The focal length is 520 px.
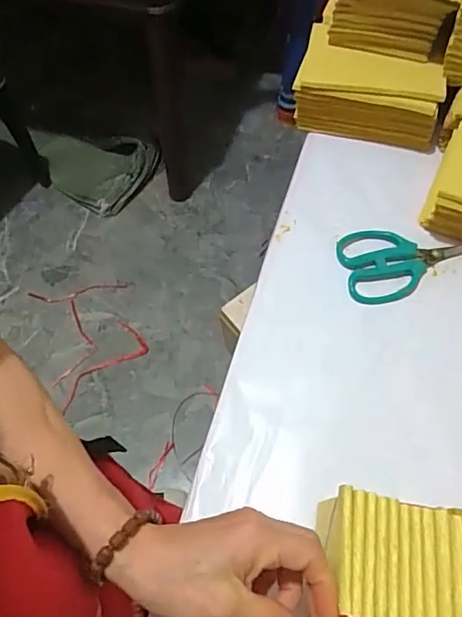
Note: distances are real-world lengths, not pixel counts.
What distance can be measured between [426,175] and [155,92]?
150.2 cm

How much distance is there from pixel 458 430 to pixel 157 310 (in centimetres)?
115.8

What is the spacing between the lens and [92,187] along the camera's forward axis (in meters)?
1.789

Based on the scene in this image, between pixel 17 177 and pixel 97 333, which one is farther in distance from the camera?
pixel 17 177

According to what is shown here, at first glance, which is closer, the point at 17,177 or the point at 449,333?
the point at 449,333

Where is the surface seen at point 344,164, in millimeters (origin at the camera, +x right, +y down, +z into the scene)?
(139, -176, 625)

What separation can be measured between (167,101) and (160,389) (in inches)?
42.69

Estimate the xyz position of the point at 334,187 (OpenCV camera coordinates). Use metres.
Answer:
(0.123, -0.144, 0.609)

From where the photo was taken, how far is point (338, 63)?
61.9 centimetres

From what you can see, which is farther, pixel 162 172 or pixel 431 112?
pixel 162 172

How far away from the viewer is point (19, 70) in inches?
69.03

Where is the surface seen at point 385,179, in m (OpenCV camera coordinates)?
(0.183, -0.154, 0.608)

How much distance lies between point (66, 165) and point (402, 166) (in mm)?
1468

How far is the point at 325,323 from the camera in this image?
52.0 cm

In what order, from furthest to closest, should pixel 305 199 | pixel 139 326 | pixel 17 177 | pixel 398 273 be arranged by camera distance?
pixel 17 177
pixel 139 326
pixel 305 199
pixel 398 273

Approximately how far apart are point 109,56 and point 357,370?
1.628 metres

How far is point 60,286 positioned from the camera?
5.248 ft

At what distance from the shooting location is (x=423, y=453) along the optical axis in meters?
0.464

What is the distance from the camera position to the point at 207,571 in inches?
11.28

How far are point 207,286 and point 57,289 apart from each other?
1.505 feet

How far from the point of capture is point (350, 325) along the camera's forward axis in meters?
0.518

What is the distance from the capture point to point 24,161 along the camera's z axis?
1906 mm

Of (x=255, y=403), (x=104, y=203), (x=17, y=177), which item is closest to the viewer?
(x=255, y=403)
